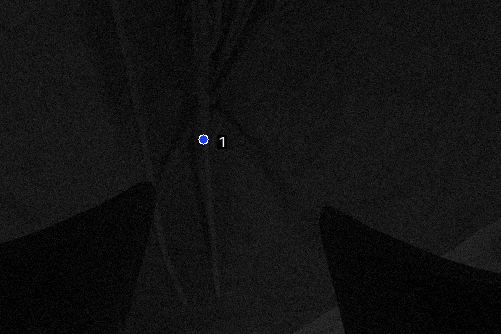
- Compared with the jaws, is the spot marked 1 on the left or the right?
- left
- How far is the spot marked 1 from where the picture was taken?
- 189 mm
